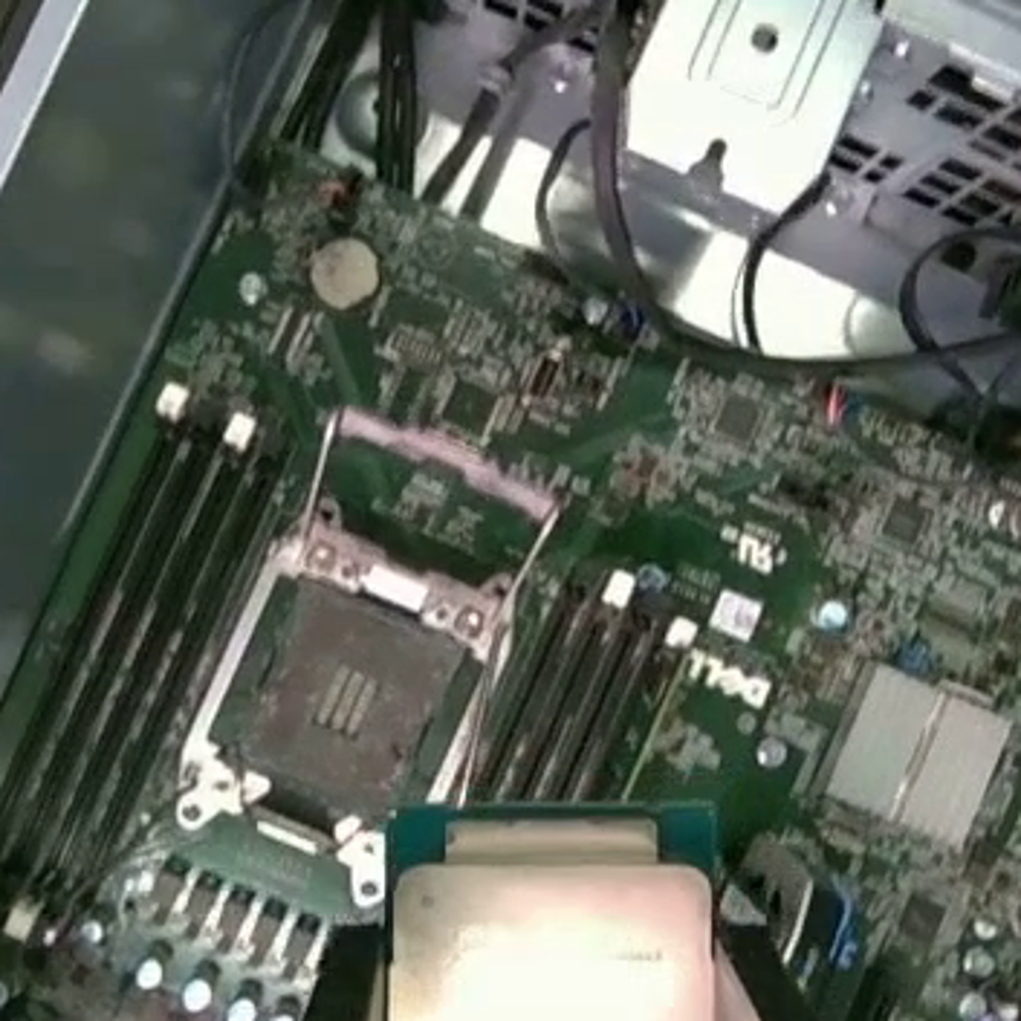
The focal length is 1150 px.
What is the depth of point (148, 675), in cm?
33.0
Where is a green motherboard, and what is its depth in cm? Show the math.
Pixel: (426, 539)
Edges: (53, 593), (1013, 997)
Apparent span = √((1013 − 53)² + (997 − 593)²) = 1042 px
Physical span ≈ 30.7 cm
Distance = focal length × physical span / apparent span = 1150 × 30.7 / 1042 = 33.9 cm
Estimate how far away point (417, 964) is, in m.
0.151
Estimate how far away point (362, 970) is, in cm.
13.7
